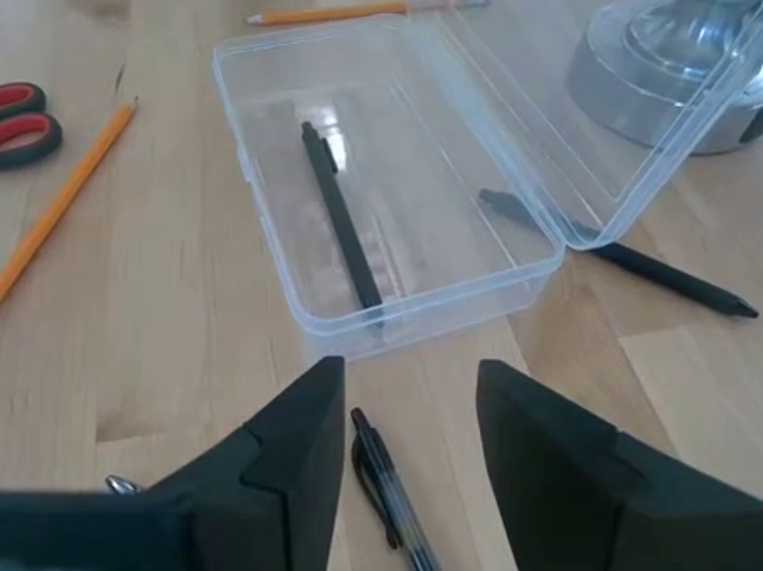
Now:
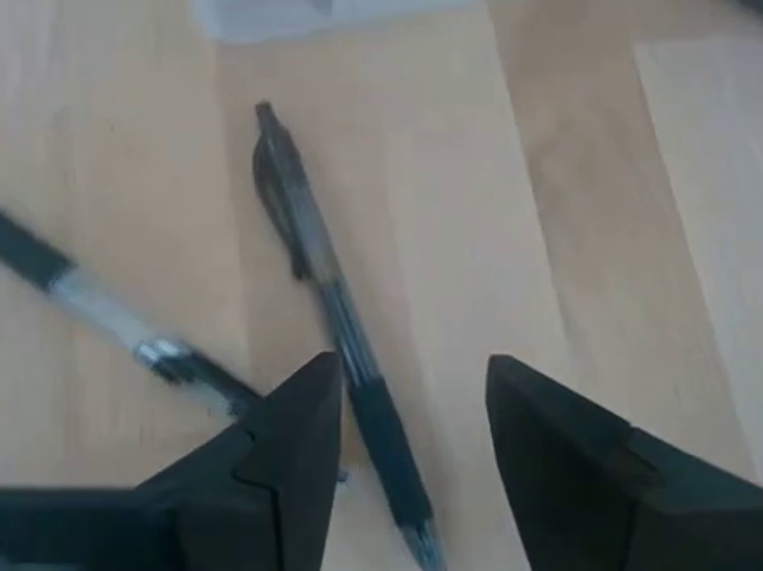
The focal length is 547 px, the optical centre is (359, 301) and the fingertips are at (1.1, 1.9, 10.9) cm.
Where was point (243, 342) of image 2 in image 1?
out of view
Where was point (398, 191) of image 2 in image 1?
[461, 467]
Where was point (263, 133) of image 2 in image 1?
[358, 431]
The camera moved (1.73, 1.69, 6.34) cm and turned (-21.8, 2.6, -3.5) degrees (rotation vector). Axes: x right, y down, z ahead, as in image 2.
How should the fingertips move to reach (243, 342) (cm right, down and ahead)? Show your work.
Match in image 1: out of view, so can't triangulate
Depth by eye ~ 15.3 cm
Right of the camera = (x - centre x) * depth / focal length = (243 - 359) * 15.3 / 547 = -3.2 cm
Down from the camera = (y - centre y) * depth / focal length = (342 - 301) * 15.3 / 547 = 1.1 cm
From the fingertips = (right, down, depth) - fingertips = (-3.2, 1.1, 15.3) - (1.1, 1.9, 10.9) = (-4.3, -0.8, 4.4) cm
Between the fingers? no
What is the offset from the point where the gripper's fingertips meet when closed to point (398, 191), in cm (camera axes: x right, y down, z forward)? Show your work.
Match in image 1: (461, 467)
Lens distortion: small
Without the rotation = (461, 467) rotated by (21.8, -2.6, 3.5) degrees = (428, 258)
Parallax in y = 258 - 191 = 67 px
Pixels from centre = 258 - 301 = -43 px
Depth = (focal length * move down - pixels from centre * move ahead) / parallax = (547 * 1.69 - (-43) * 6.34) / 67 = (924.43 - (-272.62)) / 67 = 1197.05 / 67 = 17.9 cm
Right of the camera = (x - centre x) * depth / focal length = (398 - 359) * 17.9 / 547 = 1.3 cm
Down from the camera = (y - centre y) * depth / focal length = (191 - 301) * 17.9 / 547 = -3.6 cm
From the fingertips = (right, down, depth) - fingertips = (1.3, -3.6, 17.9) - (1.1, 1.9, 10.9) = (0.2, -5.5, 7.0) cm
Between the fingers? no
